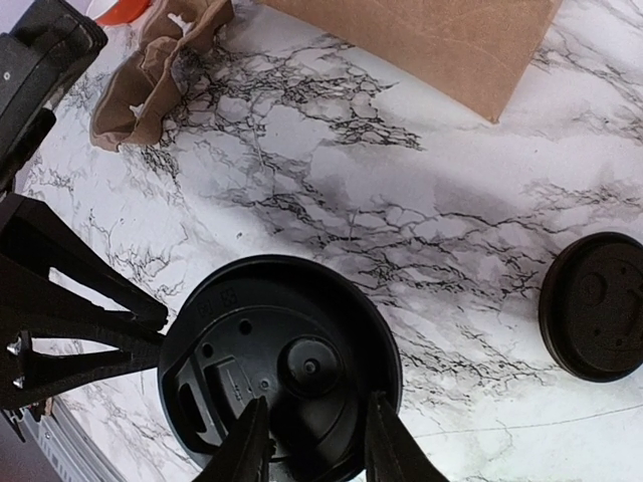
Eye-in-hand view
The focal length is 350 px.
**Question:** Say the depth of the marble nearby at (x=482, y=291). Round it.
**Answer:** ~19 cm

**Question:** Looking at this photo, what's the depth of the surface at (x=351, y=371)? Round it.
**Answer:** ~9 cm

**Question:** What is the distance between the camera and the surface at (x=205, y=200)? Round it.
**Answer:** ~27 cm

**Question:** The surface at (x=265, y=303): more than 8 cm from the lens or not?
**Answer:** yes

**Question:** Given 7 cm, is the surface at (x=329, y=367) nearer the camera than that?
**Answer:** no

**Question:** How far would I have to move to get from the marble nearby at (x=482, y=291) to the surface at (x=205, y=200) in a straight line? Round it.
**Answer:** ~22 cm

